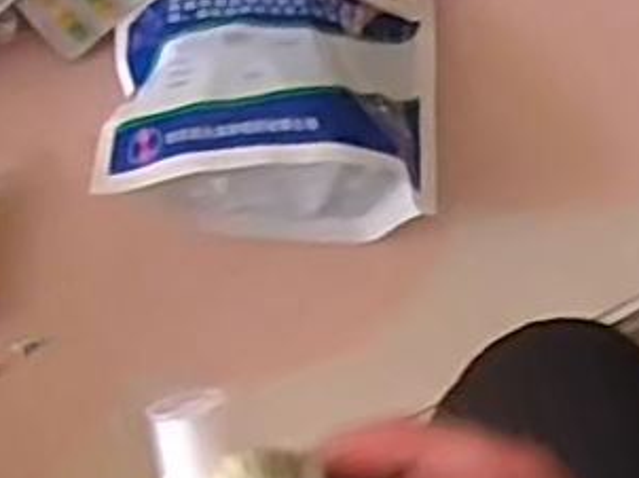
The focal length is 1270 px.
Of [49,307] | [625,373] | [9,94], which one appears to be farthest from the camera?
[9,94]

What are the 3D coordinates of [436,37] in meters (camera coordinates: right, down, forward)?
(0.065, -0.112, 0.697)

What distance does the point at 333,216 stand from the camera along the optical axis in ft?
2.073

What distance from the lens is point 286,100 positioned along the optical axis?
2.019 feet

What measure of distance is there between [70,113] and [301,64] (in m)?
0.144

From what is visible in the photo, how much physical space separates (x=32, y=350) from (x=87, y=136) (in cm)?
11.1

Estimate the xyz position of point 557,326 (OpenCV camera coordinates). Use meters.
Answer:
(0.095, 0.035, 0.510)

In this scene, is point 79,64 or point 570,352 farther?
point 79,64

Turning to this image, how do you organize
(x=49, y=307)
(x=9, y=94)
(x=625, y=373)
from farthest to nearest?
(x=9, y=94), (x=49, y=307), (x=625, y=373)

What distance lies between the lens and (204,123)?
60.7 cm

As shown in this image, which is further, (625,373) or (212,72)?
(212,72)

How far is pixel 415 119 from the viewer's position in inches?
25.79

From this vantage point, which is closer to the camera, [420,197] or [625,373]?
[625,373]

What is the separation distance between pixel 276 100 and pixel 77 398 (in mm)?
170

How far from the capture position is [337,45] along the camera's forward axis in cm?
64.0

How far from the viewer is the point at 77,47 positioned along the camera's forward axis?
686 millimetres

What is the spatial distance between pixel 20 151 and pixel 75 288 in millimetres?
78

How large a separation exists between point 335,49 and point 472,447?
36.4 cm

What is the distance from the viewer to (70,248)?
625mm

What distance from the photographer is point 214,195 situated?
0.632 m

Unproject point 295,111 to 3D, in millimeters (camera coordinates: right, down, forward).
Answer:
(-12, -62, 610)

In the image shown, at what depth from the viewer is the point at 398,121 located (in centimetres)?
64.4

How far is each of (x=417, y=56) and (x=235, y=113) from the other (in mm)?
119
